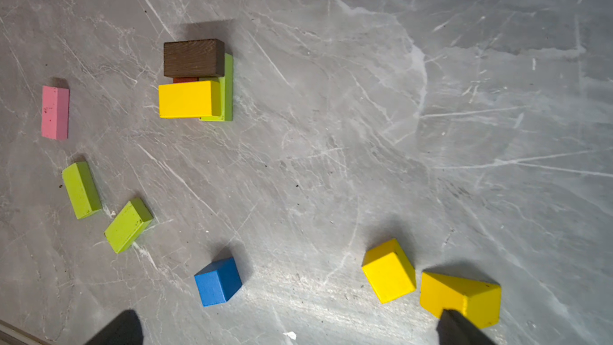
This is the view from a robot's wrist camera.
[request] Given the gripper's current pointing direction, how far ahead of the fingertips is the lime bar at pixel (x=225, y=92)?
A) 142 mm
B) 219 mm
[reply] B
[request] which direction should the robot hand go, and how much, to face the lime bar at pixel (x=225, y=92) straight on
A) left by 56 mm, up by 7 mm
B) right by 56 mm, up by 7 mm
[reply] A
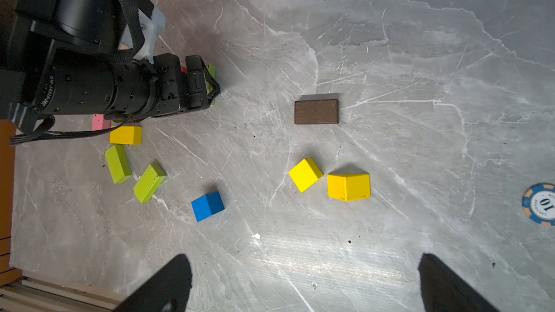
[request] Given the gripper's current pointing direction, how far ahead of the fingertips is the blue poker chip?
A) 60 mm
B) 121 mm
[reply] B
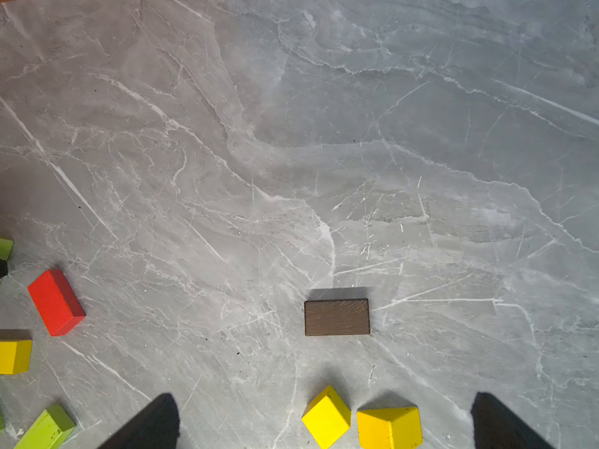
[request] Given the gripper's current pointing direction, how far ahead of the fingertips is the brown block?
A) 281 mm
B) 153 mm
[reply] B
